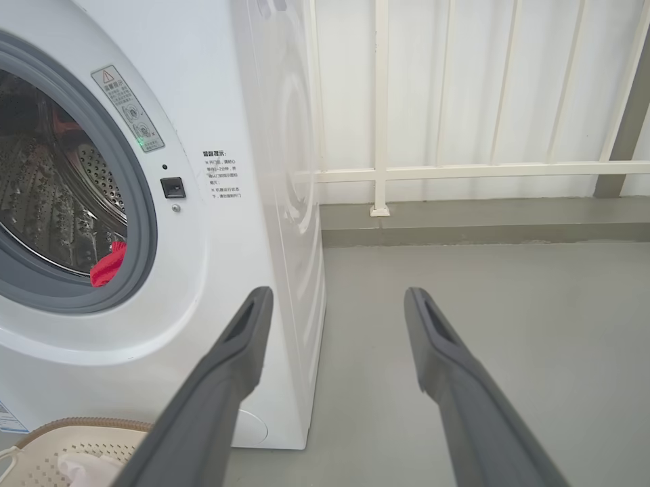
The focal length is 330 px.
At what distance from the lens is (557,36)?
1.085 metres

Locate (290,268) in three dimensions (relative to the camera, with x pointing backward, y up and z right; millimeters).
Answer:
(-449, -33, -48)

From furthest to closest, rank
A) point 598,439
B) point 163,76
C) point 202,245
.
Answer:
1. point 598,439
2. point 202,245
3. point 163,76

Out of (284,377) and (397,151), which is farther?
(397,151)

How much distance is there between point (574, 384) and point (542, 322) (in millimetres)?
192

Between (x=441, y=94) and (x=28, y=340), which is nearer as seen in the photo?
(x=28, y=340)

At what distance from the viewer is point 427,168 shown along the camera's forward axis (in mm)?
1245

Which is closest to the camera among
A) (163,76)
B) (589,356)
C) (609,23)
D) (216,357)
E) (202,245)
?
(216,357)

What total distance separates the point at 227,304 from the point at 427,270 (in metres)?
0.797

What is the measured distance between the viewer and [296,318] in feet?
1.562

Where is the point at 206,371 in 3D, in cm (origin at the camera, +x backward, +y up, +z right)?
(-7.2, -2.9, -2.7)

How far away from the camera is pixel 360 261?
3.716 feet

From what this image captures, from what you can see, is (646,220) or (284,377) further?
(646,220)

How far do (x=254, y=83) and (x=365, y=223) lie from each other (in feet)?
3.086

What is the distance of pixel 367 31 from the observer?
44.25 inches

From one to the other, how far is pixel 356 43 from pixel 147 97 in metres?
1.013

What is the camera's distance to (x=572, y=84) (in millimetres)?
1060

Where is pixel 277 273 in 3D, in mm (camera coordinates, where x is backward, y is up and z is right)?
(-385, -35, -56)

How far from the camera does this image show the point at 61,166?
732mm

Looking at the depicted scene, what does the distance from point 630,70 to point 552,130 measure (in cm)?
27.1

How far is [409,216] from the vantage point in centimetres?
127.4

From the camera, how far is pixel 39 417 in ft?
1.764

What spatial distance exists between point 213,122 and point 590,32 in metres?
1.392
